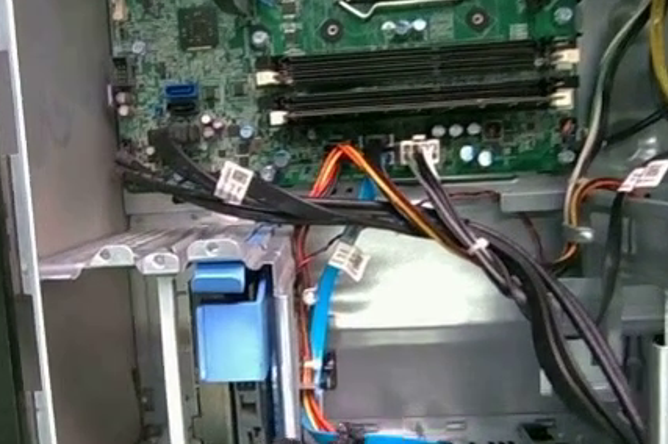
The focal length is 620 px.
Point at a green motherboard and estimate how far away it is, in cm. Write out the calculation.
Pixel: (390, 3)
Edges: (110, 14), (574, 14)
Size in the image = 574 - 110 = 464 px
Physical size: about 24.1 cm
Depth = focal length * physical size / size in the image = 620 * 24.1 / 464 = 32.2 cm
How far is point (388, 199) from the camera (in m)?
0.28
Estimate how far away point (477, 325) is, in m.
0.35
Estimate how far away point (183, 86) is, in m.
0.33
